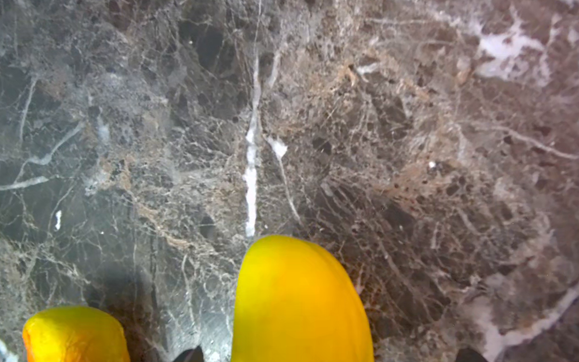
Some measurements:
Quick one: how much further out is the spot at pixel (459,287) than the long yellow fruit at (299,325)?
Around 2.9 cm
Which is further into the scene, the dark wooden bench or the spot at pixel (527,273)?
No dark wooden bench visible
